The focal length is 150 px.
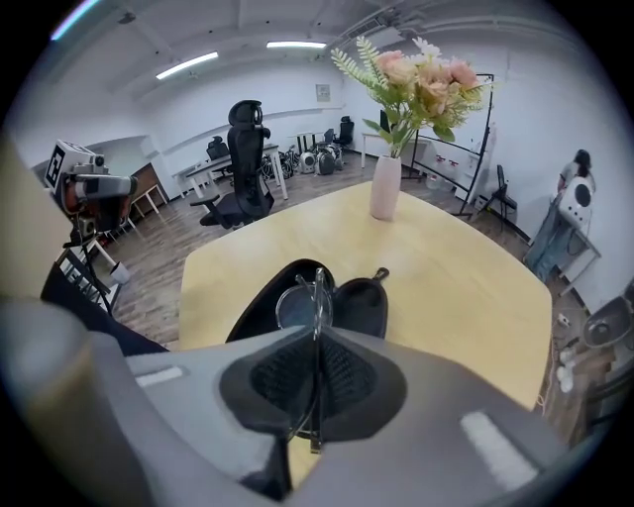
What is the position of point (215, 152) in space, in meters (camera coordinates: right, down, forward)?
(-2.769, -2.743, 3.112)

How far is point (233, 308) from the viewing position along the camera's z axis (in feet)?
0.66

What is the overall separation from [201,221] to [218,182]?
10.933 feet

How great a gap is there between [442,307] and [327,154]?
3.24m

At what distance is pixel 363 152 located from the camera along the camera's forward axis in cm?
285.4

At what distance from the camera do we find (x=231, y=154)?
0.73m

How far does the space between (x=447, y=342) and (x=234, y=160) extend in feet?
3.80

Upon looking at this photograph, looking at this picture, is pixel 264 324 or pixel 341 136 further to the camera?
pixel 341 136

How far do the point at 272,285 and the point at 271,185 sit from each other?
3020 millimetres

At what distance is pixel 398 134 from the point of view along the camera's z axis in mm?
180

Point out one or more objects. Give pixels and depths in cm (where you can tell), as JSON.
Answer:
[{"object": "glasses", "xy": [298, 306]}, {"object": "case", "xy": [362, 302], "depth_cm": 16.7}]

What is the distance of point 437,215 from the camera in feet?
1.01

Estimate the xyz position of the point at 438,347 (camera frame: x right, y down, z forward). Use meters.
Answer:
(0.142, 0.110, 0.132)

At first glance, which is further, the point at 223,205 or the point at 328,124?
the point at 328,124

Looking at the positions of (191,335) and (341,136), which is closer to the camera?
(191,335)

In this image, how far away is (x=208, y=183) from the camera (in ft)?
11.71

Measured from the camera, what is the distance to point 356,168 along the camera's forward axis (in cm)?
306.6

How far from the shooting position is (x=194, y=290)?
0.751ft
